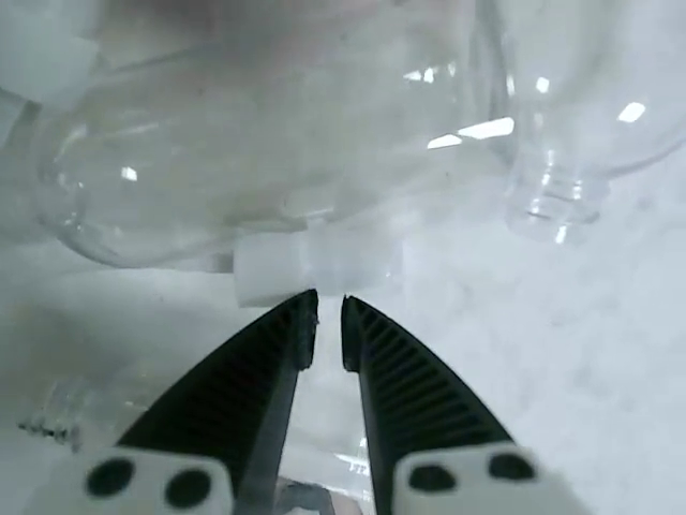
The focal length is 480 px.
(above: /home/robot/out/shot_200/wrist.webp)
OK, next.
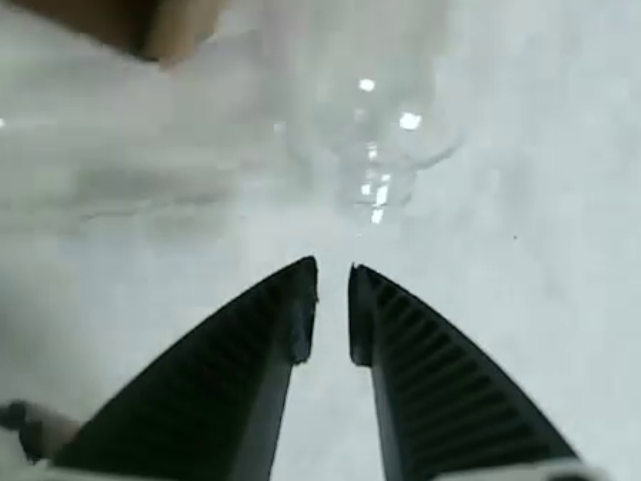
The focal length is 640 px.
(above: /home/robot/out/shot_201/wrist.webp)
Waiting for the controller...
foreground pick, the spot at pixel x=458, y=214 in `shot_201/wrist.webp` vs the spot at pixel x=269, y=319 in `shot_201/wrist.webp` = spot at pixel x=269, y=319 in `shot_201/wrist.webp`
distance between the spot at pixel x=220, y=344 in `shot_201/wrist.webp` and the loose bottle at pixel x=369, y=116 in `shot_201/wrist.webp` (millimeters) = 87
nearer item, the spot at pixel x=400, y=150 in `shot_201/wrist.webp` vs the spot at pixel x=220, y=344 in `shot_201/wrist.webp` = spot at pixel x=220, y=344 in `shot_201/wrist.webp`
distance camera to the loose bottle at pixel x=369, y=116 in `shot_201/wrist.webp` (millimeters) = 175
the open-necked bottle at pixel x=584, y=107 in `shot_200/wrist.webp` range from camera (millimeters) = 126
